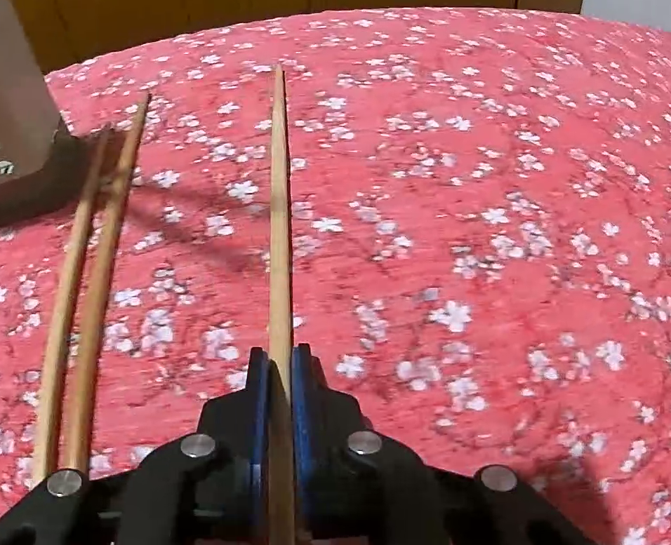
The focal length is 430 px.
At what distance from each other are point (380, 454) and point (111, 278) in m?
0.123

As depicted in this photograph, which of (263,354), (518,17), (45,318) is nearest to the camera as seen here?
(263,354)

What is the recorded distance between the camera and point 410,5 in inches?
48.14

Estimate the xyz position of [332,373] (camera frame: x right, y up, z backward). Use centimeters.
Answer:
(-0.1, -3.0, -12.8)

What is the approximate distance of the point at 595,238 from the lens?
0.514ft

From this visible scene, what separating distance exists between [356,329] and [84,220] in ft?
0.405

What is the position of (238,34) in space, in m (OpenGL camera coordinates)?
(-0.063, 0.165, -0.263)

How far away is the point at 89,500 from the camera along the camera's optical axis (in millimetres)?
59

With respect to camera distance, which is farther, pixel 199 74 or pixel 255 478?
pixel 199 74

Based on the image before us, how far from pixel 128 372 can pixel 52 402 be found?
0.030 meters

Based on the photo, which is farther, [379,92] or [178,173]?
[379,92]

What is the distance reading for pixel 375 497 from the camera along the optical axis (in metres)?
0.068

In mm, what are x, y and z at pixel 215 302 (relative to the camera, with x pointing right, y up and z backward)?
(-41, -10, -143)

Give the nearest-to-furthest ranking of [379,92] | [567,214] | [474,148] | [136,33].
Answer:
[567,214] < [474,148] < [379,92] < [136,33]

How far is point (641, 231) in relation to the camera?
0.159m

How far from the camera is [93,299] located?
0.141 meters

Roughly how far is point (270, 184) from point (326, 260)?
0.046 metres

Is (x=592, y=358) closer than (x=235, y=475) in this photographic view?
No

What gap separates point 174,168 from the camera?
0.602 ft

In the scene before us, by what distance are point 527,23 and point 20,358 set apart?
15.43 inches

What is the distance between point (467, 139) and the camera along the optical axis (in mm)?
192

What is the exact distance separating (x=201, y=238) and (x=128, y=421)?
74mm

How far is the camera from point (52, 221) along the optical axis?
16.7cm
